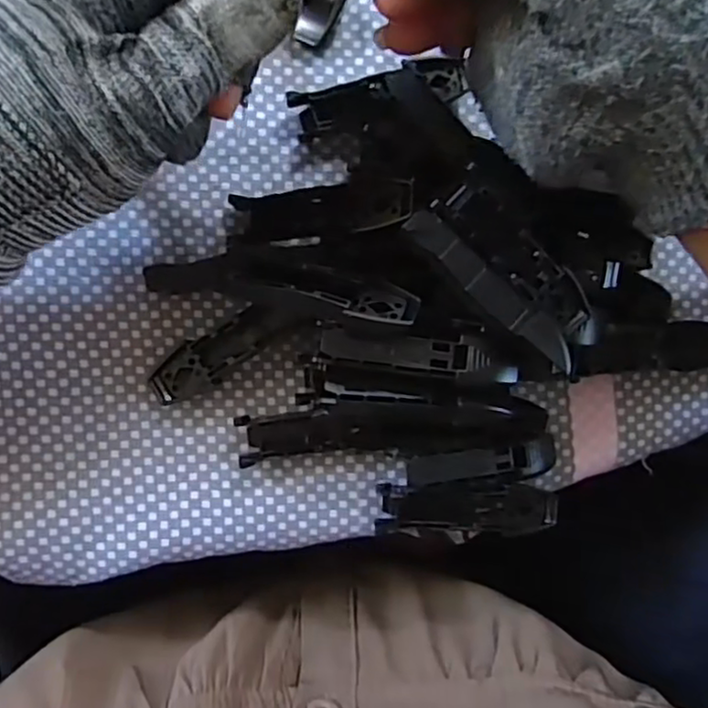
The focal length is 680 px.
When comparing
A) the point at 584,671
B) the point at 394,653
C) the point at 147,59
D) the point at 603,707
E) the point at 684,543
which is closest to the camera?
the point at 147,59

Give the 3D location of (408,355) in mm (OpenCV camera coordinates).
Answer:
(18, 0, 222)

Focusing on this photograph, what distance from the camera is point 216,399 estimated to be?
0.256 metres

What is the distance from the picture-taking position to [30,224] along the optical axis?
0.557 feet

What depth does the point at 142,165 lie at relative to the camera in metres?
0.174

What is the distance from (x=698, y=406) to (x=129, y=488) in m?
0.224

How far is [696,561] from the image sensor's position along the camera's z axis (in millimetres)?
327

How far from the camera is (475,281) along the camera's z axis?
20.9cm

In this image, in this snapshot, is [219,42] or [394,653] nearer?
[219,42]

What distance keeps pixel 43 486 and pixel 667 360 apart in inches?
9.54

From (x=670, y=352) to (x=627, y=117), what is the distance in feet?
0.395

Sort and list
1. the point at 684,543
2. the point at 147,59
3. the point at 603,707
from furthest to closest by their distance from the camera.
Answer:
1. the point at 684,543
2. the point at 603,707
3. the point at 147,59

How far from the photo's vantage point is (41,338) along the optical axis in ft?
0.810

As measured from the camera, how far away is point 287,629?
294 millimetres

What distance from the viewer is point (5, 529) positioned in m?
0.246

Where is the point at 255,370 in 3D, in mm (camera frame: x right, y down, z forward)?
(-37, 6, 257)

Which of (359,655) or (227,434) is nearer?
(227,434)

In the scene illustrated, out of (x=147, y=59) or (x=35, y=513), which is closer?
(x=147, y=59)

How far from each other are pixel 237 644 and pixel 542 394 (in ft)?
0.516

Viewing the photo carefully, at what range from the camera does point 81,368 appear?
25.0cm

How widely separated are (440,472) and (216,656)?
11.5 centimetres

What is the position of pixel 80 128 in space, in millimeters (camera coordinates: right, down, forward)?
(-64, -53, 159)

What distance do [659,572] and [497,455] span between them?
149 mm
